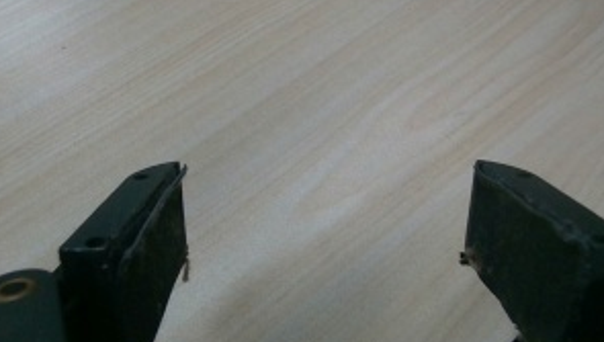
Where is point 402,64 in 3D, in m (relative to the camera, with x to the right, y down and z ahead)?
(0.039, -0.042, 0.175)

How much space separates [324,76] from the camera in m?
0.17

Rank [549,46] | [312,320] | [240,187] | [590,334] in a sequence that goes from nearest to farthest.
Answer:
[590,334] → [312,320] → [240,187] → [549,46]

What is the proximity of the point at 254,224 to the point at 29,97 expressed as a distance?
10.3 centimetres

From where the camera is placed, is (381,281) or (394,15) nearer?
(381,281)

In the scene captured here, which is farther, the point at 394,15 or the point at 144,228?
the point at 394,15

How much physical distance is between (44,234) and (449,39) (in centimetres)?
16.6

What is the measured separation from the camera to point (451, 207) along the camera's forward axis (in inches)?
5.71

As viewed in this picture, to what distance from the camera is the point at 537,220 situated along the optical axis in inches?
2.96

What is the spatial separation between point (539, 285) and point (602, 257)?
0.53 inches

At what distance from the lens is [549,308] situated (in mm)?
74

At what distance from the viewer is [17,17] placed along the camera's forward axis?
0.19 m

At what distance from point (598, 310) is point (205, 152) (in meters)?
0.12

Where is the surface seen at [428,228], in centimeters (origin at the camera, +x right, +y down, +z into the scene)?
(4.0, 1.8, 14.2)

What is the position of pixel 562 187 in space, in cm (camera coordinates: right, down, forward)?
(8.6, 0.5, 14.9)

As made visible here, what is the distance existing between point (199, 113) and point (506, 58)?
0.401 ft

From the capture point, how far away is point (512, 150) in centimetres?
15.6

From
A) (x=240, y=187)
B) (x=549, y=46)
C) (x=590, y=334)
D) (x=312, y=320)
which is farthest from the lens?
(x=549, y=46)

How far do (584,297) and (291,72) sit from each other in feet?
0.42

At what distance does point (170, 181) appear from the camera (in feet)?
0.30

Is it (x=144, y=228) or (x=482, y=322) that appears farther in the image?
(x=482, y=322)

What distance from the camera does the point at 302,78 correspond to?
0.560ft

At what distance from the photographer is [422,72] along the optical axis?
17.2cm
